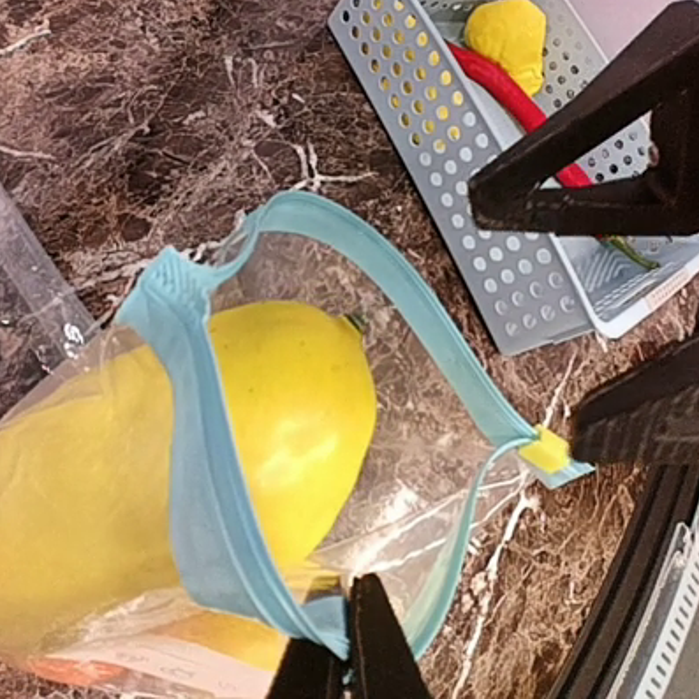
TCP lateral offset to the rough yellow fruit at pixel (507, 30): right by 13.3 cm
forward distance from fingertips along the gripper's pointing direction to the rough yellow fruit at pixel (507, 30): 41.7 cm
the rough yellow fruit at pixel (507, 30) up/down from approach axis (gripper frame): up by 8.9 cm
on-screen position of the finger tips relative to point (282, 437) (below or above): below
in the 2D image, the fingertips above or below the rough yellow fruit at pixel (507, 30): below
